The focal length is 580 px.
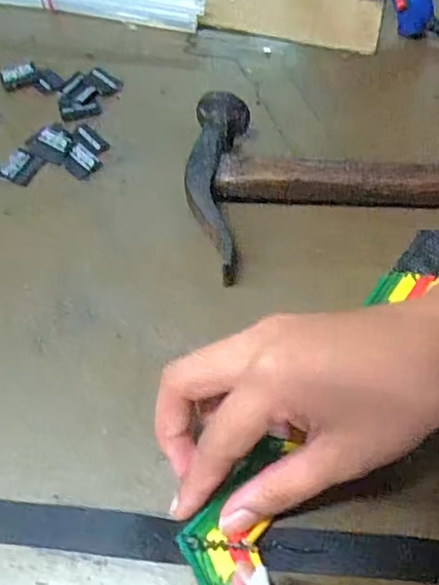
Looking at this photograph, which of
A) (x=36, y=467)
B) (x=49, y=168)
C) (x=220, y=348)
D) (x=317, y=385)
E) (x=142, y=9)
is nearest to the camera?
(x=317, y=385)

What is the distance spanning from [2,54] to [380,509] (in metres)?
0.406

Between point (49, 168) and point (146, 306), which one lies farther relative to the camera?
point (49, 168)

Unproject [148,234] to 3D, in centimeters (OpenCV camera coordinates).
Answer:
(-3.9, -3.3, 33.4)

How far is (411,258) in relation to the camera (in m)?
0.311

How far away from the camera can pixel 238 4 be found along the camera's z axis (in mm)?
460

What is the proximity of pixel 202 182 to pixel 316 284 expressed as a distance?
85 mm

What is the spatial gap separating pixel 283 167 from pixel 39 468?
0.198 metres

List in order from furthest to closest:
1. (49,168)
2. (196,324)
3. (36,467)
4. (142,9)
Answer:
1. (142,9)
2. (49,168)
3. (196,324)
4. (36,467)

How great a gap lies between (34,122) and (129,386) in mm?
199

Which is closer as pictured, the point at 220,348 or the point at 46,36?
the point at 220,348

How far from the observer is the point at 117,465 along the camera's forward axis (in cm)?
25.7

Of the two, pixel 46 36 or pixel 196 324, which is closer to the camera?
pixel 196 324

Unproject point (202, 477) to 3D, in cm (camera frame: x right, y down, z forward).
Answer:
(-0.6, 7.2, 22.5)

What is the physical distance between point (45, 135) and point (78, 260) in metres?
0.097

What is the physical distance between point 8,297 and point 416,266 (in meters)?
0.217

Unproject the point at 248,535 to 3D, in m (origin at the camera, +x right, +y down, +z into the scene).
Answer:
(0.012, 0.098, 0.232)

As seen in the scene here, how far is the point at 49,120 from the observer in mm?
384

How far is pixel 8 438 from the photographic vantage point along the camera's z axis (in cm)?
26.8

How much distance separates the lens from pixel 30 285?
315 mm

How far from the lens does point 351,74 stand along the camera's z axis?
415 mm

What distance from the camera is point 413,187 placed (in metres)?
0.322

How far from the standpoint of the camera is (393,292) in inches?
11.96
